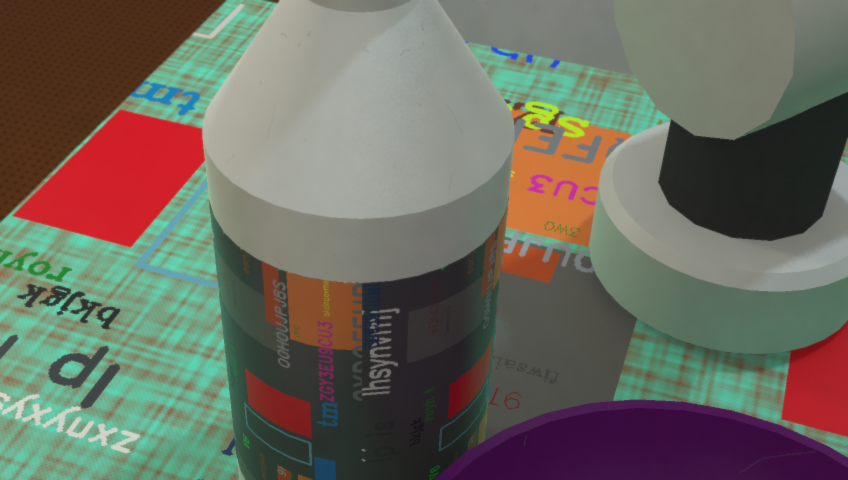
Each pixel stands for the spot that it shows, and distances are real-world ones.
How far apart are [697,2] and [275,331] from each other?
0.15m

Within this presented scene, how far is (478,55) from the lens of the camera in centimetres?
51.7

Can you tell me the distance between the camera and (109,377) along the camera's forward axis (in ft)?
1.18

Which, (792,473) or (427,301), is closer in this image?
(427,301)

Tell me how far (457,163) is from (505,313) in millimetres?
157

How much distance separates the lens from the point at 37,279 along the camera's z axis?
39.3 cm

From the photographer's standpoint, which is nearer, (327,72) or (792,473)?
(327,72)

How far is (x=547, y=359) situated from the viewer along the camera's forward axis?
14.66 inches

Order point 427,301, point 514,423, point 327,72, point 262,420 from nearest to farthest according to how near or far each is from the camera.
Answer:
1. point 327,72
2. point 427,301
3. point 262,420
4. point 514,423

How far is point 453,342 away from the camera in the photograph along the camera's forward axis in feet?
0.87

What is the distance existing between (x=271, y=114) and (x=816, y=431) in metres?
0.21

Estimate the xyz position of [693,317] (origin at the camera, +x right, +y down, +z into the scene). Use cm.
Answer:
(8.6, 2.5, 36.8)

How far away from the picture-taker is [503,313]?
0.39 meters

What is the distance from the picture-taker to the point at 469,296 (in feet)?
0.86

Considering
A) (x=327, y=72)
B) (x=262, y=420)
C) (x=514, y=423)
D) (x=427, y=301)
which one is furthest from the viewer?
(x=514, y=423)

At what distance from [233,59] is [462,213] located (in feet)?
0.95

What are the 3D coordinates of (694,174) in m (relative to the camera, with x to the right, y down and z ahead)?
(0.085, -0.021, 0.364)

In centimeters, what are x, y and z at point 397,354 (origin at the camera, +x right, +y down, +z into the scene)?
(-0.6, 2.6, 25.9)

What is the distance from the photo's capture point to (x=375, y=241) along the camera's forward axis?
236 mm

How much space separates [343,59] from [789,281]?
18.7cm

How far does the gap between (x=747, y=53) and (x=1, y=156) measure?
1.42 metres

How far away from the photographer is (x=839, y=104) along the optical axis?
339mm

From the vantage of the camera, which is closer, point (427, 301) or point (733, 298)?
point (427, 301)
